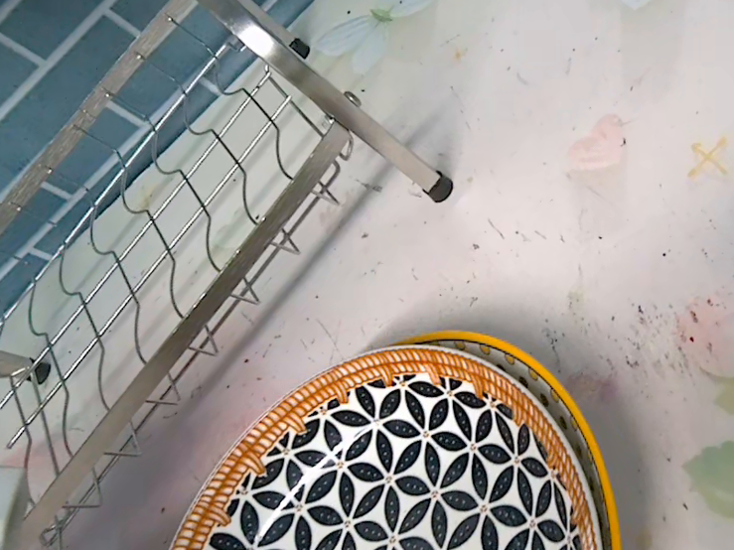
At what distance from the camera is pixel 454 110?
447 millimetres

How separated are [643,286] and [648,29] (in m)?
0.156

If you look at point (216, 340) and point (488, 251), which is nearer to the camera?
point (488, 251)

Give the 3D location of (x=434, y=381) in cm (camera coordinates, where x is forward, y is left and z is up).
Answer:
(32.2, -3.4, -4.7)

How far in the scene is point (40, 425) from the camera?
0.619 meters

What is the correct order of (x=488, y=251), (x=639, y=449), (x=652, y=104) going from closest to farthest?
(x=639, y=449)
(x=652, y=104)
(x=488, y=251)

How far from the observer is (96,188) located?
73.5cm

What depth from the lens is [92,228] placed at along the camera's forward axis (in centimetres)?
71.2

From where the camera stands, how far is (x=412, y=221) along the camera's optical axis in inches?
17.04

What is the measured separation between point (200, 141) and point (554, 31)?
34.2 cm

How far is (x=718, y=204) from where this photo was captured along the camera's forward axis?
0.956 feet

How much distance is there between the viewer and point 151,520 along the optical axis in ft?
1.589

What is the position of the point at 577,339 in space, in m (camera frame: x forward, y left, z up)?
(0.320, -0.104, -0.030)

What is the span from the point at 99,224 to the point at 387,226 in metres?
0.346

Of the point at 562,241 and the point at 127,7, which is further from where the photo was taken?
the point at 127,7

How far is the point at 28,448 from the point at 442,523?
0.403m

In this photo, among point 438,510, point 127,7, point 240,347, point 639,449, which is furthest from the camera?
point 127,7

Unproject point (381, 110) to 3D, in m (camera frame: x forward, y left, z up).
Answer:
(0.500, -0.015, 0.109)

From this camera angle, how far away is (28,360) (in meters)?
0.656

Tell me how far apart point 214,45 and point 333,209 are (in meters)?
0.254

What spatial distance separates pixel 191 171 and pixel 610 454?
0.446 m

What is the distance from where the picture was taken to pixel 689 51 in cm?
33.8

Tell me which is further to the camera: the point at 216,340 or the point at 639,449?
the point at 216,340
